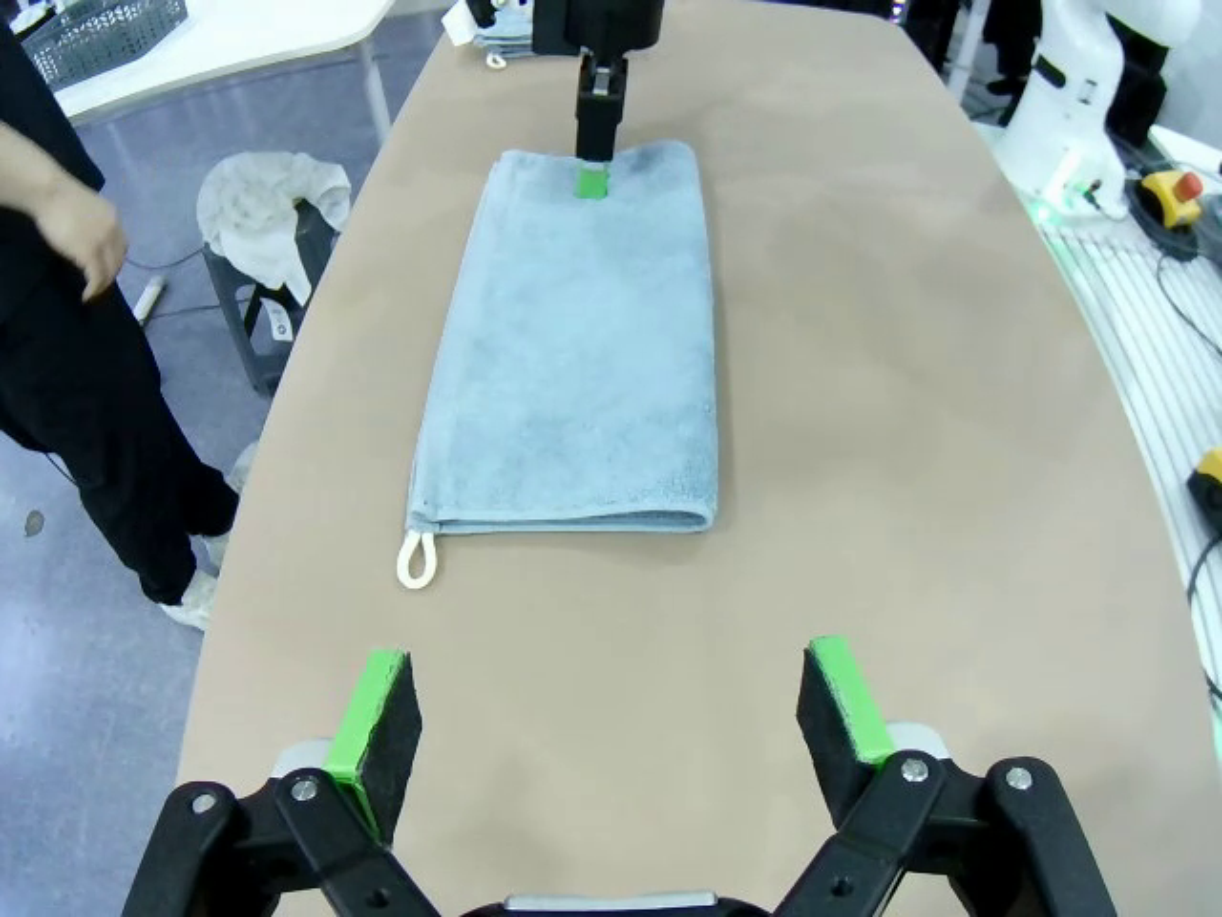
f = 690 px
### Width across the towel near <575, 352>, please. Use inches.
7.0 in

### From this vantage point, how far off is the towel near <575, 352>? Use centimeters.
43.3 cm

